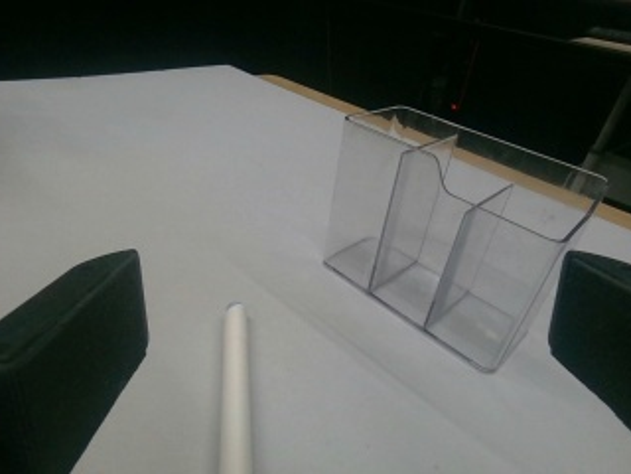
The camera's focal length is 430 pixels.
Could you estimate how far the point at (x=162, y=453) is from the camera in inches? 6.6 inches
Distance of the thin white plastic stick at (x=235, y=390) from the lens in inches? 7.4 inches
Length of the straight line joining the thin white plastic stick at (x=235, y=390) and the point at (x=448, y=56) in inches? 85.5 inches
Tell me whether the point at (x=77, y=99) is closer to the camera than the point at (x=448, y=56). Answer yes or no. Yes
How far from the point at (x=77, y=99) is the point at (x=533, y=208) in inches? 19.9 inches
